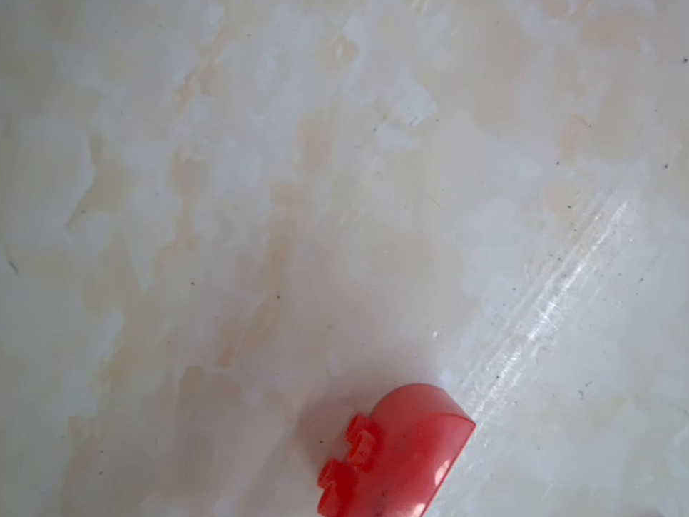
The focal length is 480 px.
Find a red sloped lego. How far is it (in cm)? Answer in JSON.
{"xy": [395, 480], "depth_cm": 13.1}
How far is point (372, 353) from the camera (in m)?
0.160
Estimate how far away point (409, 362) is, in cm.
16.3
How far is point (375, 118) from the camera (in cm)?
15.6
